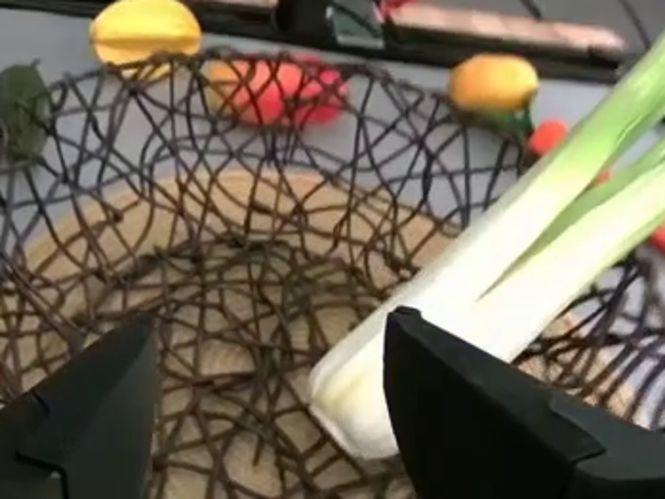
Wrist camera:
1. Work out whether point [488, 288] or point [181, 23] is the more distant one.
point [181, 23]
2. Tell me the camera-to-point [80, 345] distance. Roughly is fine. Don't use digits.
three hundred nine millimetres
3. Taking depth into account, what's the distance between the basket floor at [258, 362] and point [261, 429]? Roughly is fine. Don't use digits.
thirty-nine millimetres
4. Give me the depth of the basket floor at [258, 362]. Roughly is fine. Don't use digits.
three hundred twenty-three millimetres
